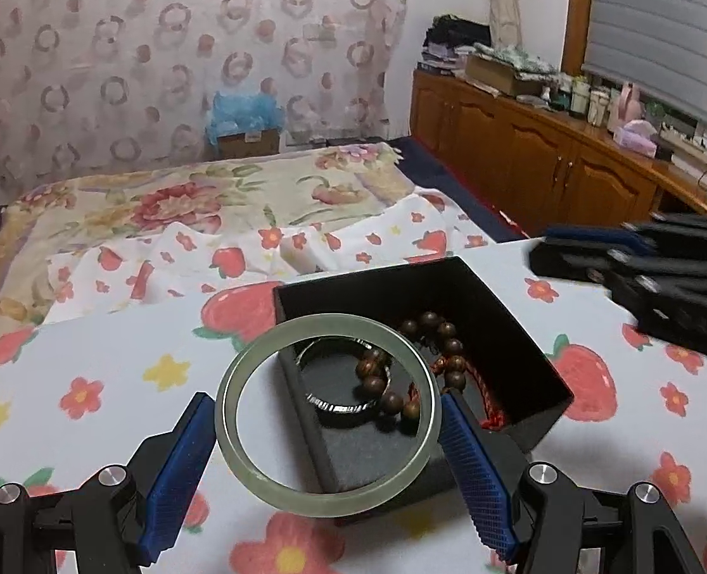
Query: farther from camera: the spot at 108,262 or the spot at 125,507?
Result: The spot at 108,262.
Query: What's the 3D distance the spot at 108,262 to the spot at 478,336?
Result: Approximately 0.772 m.
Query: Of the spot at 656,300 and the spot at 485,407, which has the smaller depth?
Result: The spot at 656,300.
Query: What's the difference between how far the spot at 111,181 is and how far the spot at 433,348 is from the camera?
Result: Approximately 0.813 m.
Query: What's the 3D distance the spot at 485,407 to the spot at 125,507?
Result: Approximately 0.215 m.
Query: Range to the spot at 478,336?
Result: Approximately 0.247 m.
